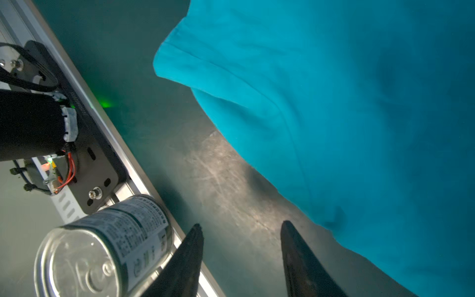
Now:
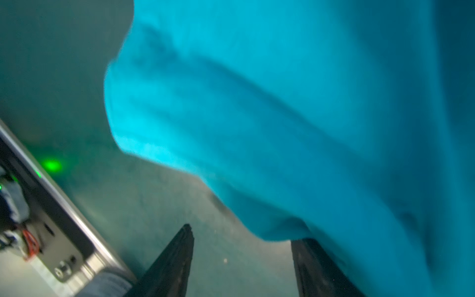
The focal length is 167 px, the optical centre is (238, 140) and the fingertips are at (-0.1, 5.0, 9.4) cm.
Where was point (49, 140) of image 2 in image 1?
[108, 82]
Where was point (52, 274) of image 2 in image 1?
[77, 201]
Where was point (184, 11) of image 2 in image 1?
out of view
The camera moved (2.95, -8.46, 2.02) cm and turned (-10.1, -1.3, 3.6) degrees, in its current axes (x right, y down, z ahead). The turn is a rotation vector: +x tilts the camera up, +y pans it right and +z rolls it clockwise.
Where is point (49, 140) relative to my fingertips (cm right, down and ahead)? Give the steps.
Match in image 1: (108, 82)
Lens distortion: small
With the camera's turn undone = (108, 82) rotated by (10.1, 1.3, -3.6) degrees = (100, 57)
Disparity in y = 57 - 140 = -83 px
Pixels from centre = 57 - 140 = -83 px
Depth = (focal length * move down - pixels from centre * move ahead) / disparity = (167 * (-8.46) - (-83) * 2.02) / (-83) = (-1412.82 - (-167.66)) / (-83) = -1245.16 / (-83) = 15.0 cm
Right of the camera ~ -17.1 cm
Down from the camera ~ 0.1 cm
Offset = (right, down, depth) - fingertips = (-17.1, 0.1, 15.0) - (-0.1, 5.0, 9.4) = (-17.0, -4.9, 5.6) cm
If I closed now, would that point be between the fingertips? no
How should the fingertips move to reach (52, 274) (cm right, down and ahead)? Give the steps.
Match in image 1: (77, 201)
Lens distortion: small
With the camera's turn undone = (77, 201) rotated by (10.1, 1.3, -3.6) degrees = (95, 177)
Disparity in y = 177 - 274 = -97 px
Pixels from centre = 177 - 140 = 37 px
Depth = (focal length * move down - pixels from centre * move ahead) / disparity = (167 * (-8.46) - 37 * 2.02) / (-97) = (-1412.82 - 74.74) / (-97) = -1487.56 / (-97) = 15.3 cm
Right of the camera ~ -17.0 cm
Down from the camera ~ 11.6 cm
Offset = (right, down, depth) - fingertips = (-17.0, 11.6, 15.3) - (-0.1, 5.0, 9.4) = (-16.9, 6.6, 5.9) cm
If I closed now, would that point be between the fingertips? no
